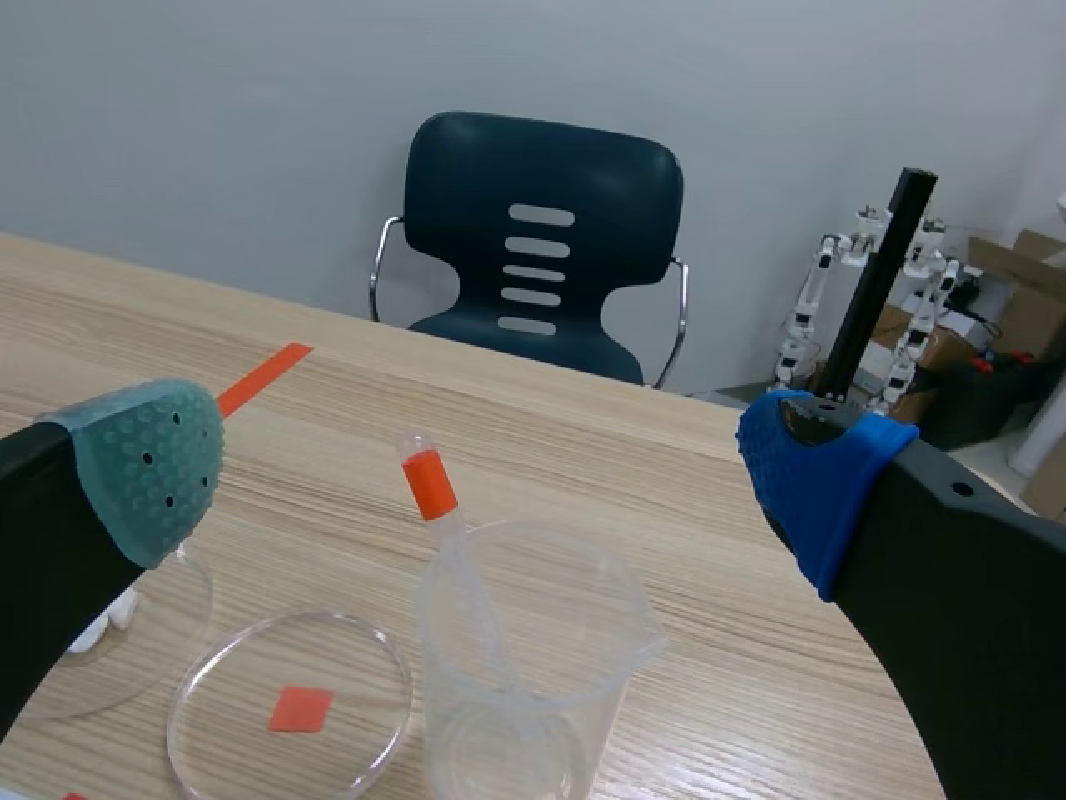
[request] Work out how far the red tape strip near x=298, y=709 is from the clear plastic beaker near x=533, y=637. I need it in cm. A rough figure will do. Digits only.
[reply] 11
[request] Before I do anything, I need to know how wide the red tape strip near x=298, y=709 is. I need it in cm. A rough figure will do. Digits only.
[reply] 2
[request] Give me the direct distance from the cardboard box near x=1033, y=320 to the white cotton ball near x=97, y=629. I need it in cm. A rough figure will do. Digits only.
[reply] 225
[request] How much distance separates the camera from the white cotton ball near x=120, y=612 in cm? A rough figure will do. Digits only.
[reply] 28
